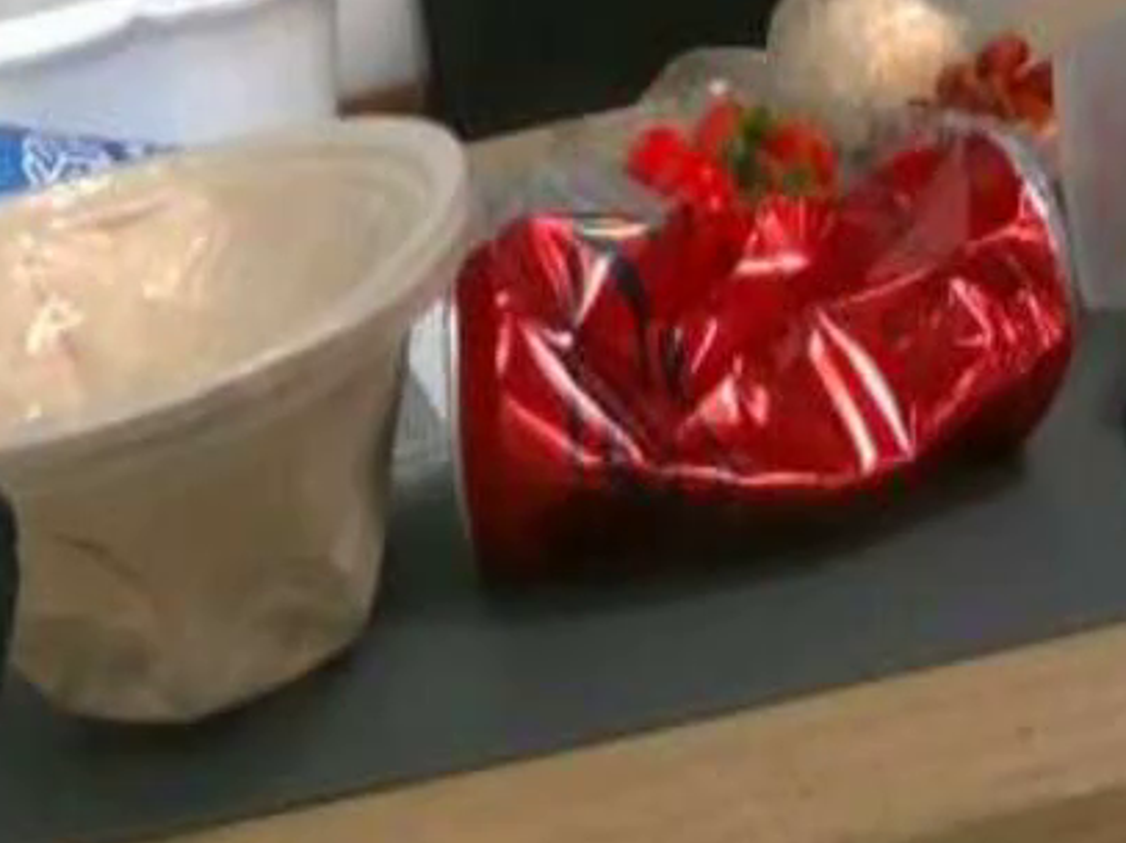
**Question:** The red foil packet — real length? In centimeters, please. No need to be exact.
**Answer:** 12 centimeters

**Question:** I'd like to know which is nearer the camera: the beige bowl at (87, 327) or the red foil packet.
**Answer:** the red foil packet

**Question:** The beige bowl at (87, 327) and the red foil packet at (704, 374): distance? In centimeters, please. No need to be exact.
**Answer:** 16 centimeters

